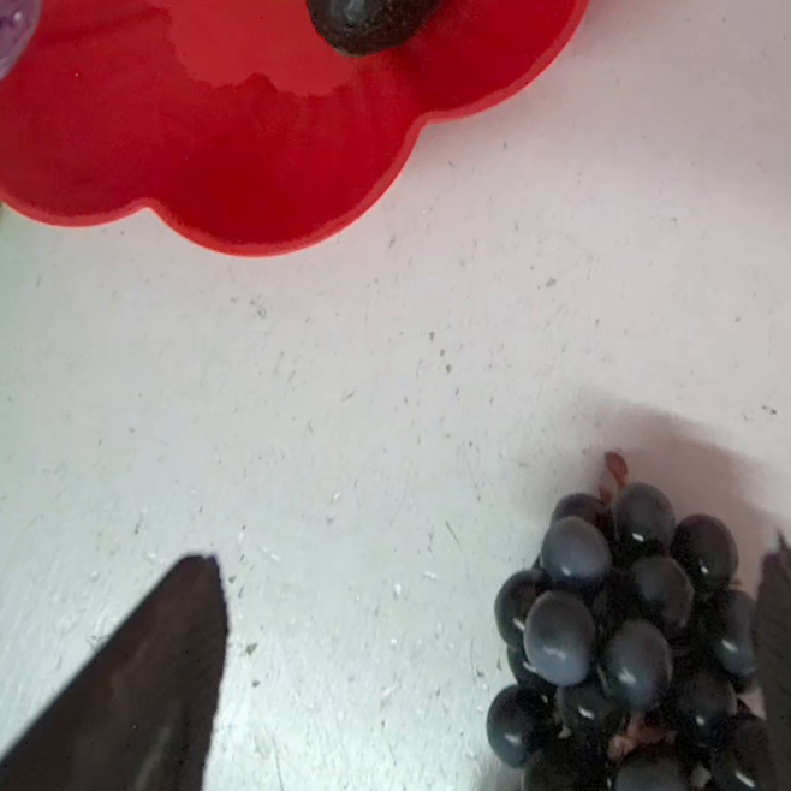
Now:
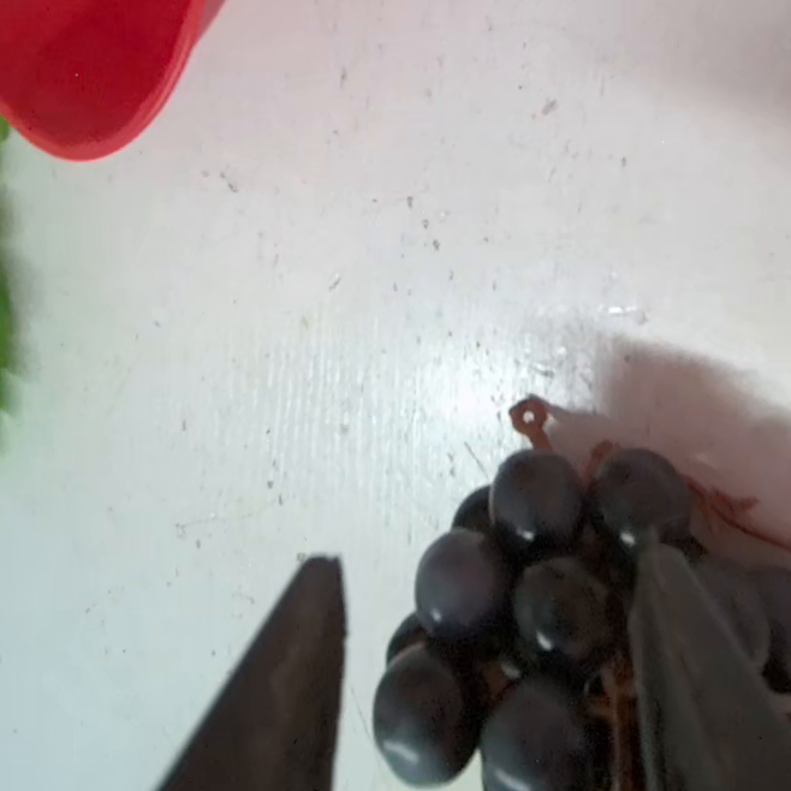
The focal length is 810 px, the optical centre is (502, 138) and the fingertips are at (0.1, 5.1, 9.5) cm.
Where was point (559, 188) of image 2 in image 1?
[550, 335]
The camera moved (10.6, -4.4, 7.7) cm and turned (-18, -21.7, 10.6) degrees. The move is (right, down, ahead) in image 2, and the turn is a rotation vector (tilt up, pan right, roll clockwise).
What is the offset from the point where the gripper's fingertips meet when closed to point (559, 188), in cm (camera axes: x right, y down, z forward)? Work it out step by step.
Match in image 1: (550, 335)
Lens distortion: small
Without the rotation = (550, 335) rotated by (18, 21.7, -10.6) degrees = (892, 38)
Shift in x = 892 - 559 = 333 px
Pixels from centre = 892 - 502 = 390 px
Depth = (focal length * move right - pixels from centre * move ahead) / shift = (810 * 10.6 - 390 * 7.7) / 333 = (8586 - 3003) / 333 = 5583 / 333 = 16.8 cm
Right of the camera = (x - centre x) * depth / focal length = (559 - 502) * 16.8 / 810 = 1.2 cm
Down from the camera = (y - centre y) * depth / focal length = (188 - 138) * 16.8 / 810 = 1.0 cm
Offset = (right, down, depth) - fingertips = (1.2, 1.0, 16.8) - (0.1, 5.1, 9.5) = (1.1, -4.1, 7.3) cm
Between the fingers? no
